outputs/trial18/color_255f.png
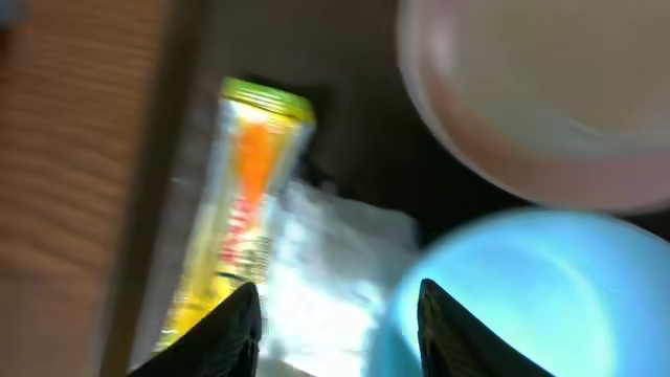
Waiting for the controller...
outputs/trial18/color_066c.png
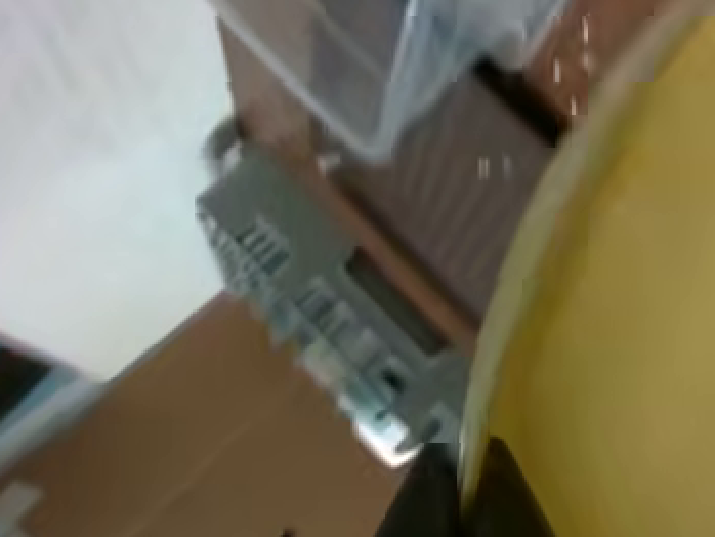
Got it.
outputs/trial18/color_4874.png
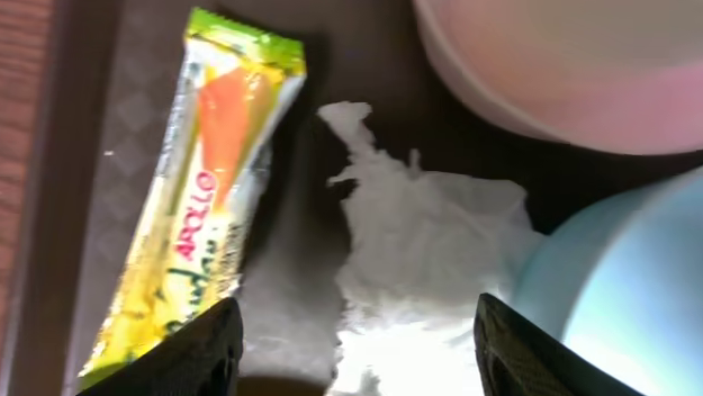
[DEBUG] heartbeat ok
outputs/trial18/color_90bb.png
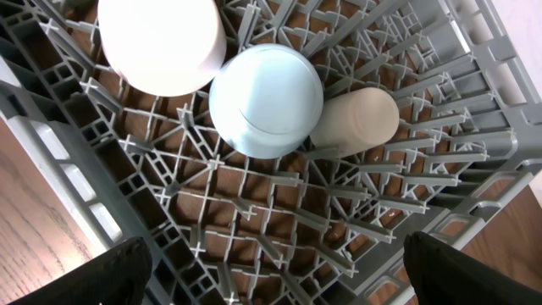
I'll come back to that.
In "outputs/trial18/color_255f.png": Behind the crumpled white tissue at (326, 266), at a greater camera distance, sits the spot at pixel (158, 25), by four centimetres.
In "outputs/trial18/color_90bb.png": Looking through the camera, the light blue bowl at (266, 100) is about twenty-five centimetres away.
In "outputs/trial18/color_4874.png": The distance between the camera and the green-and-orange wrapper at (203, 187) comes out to thirteen centimetres.
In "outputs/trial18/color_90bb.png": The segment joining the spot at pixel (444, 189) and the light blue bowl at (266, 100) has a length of thirty-one centimetres.
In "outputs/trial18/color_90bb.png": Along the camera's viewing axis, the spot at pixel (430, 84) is thirty-five centimetres out.
